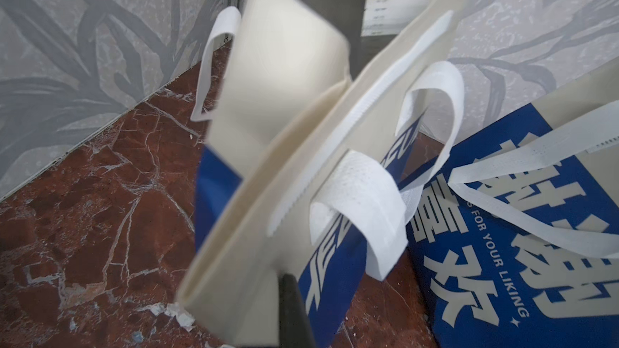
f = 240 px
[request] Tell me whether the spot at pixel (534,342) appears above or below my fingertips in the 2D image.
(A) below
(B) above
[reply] A
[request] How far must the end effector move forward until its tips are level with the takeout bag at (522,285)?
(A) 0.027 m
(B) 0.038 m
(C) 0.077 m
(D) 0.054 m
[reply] C
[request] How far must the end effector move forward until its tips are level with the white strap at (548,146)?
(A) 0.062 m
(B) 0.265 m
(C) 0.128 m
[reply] C
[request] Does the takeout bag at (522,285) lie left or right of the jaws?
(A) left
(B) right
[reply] B
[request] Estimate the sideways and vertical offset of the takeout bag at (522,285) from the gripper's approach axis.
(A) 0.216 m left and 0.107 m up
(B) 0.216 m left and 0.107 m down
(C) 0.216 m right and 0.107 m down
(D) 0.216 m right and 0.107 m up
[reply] C
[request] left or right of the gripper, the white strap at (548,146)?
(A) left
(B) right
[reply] B
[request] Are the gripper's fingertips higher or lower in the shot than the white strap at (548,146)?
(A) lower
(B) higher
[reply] A
